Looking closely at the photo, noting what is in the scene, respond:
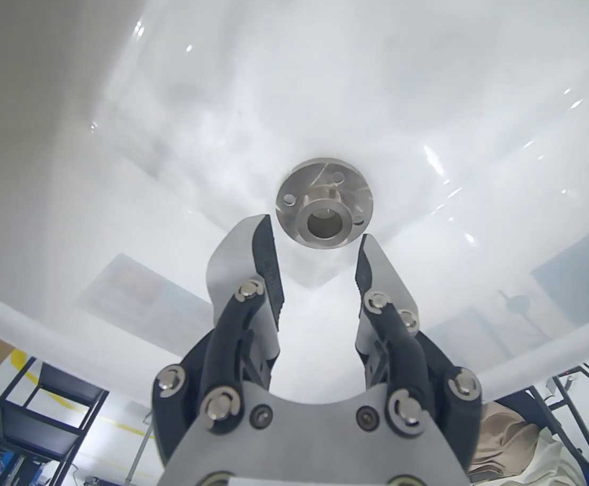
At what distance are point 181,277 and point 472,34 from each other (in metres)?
0.228

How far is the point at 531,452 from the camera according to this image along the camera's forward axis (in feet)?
2.073

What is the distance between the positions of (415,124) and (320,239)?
7.8cm

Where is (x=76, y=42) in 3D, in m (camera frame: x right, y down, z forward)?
(-0.102, -0.093, 0.111)

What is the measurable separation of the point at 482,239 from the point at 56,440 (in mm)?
1761

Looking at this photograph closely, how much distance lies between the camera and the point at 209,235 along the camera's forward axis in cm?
17.3

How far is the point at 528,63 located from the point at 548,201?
0.085m

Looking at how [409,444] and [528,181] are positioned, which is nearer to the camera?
[409,444]

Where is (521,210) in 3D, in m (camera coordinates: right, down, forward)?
(0.142, -0.020, 0.148)

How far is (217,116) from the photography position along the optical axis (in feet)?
0.424

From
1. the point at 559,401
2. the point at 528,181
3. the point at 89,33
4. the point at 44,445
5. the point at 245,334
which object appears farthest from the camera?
the point at 44,445

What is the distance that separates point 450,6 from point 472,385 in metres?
0.147

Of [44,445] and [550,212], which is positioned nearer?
[550,212]

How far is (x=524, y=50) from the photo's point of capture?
0.339 ft

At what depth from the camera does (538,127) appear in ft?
0.399

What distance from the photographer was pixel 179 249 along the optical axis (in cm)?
18.2

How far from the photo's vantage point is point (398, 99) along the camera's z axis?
0.394 feet

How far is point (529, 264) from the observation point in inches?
6.71

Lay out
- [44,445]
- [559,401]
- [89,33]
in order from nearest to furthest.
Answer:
[89,33]
[559,401]
[44,445]

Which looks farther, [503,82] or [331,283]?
[331,283]

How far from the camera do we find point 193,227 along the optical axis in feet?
0.560

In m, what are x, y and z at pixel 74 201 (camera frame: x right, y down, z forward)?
(-0.145, -0.027, 0.165)

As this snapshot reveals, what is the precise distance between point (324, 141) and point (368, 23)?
0.053 meters
